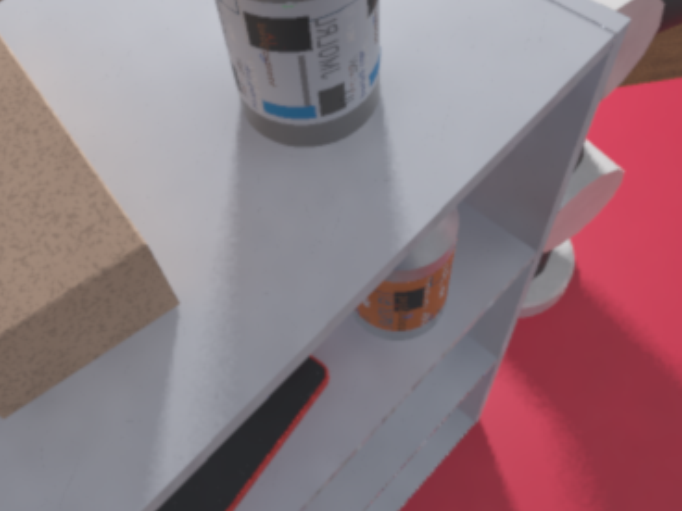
Tell me if the surface at x=506, y=17 is nearer to the camera than 800 mm.
Yep

Please compare the surface at x=445, y=100 and the surface at x=249, y=65 and say which is nearer to the camera. Reply in plain English.
The surface at x=249, y=65 is closer to the camera.

Checking: how far is the surface at x=506, y=17 from the surface at x=249, y=65? Reply in plain English.
128 mm

How far is the surface at x=62, y=60 from where the picture was taken? Reply in plain English.
Looks like 342 mm.

For this image, determine the depth of the surface at x=336, y=91. Reply in plain English.
About 285 mm from the camera.

Say the depth of the surface at x=328, y=143. Reply in plain English.
Roughly 310 mm from the viewpoint.

So how far away from us is the surface at x=147, y=195 in this picture? Reply in plain English.
Somewhere near 303 mm.

